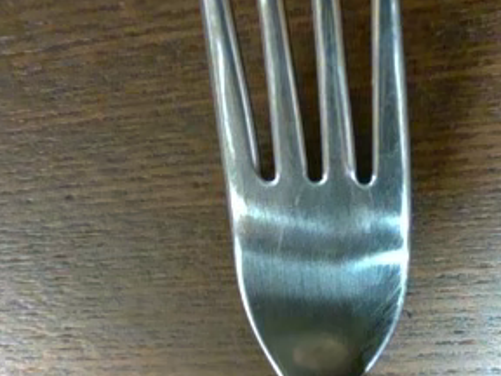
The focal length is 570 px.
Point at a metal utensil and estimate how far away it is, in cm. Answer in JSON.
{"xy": [317, 230], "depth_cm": 7.7}
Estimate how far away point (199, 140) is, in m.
0.083
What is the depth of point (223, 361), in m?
0.097
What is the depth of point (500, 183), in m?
0.080
